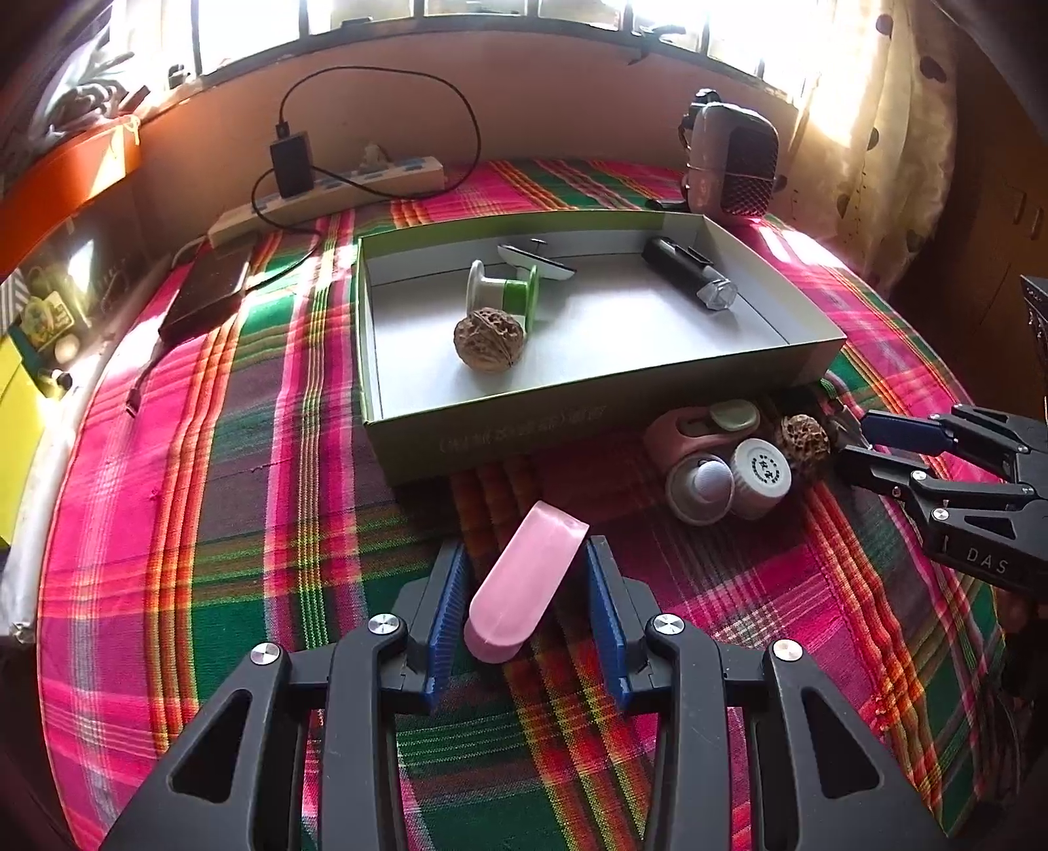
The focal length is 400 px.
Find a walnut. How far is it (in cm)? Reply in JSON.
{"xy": [489, 338], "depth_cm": 15.9}
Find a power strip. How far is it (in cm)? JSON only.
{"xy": [409, 175], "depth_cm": 32.3}
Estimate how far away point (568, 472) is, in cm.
14.9
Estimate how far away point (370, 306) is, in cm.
19.6
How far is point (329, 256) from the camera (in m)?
0.253
